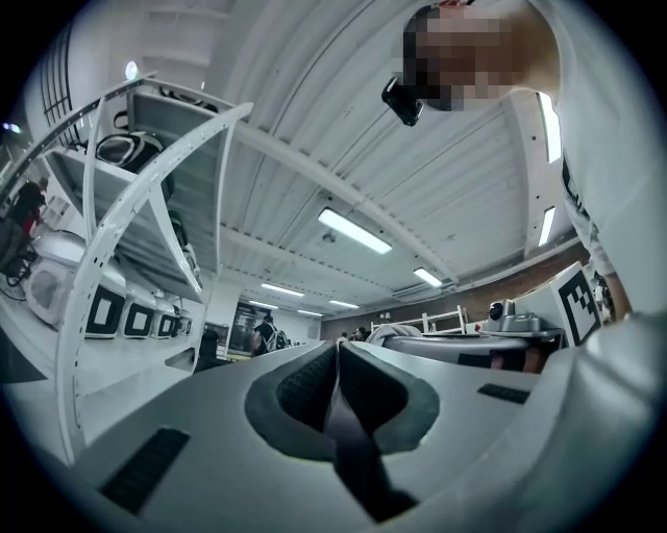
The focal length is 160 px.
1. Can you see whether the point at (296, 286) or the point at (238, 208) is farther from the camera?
the point at (296, 286)
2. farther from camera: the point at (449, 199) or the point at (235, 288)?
the point at (235, 288)
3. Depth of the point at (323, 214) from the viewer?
approximately 1.76m
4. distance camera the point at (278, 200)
approximately 2.05m
